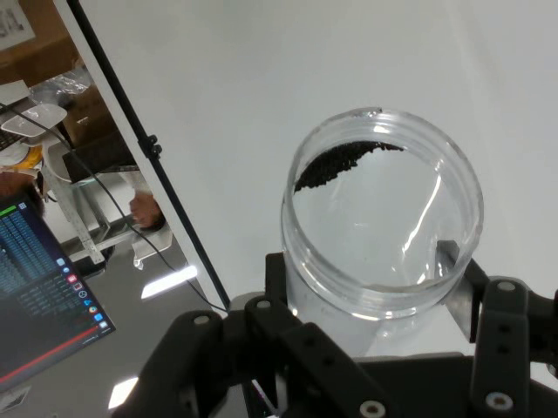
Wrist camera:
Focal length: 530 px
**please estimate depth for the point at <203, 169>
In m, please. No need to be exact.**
1.15

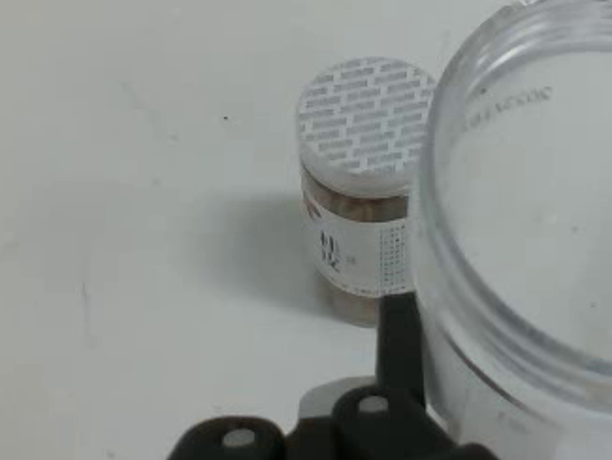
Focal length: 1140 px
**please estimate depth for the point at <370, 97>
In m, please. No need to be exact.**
0.46

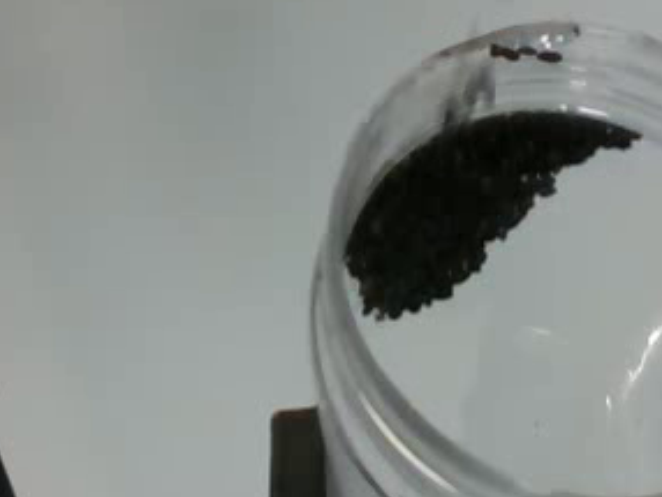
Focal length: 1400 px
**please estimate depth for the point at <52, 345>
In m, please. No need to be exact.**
1.14

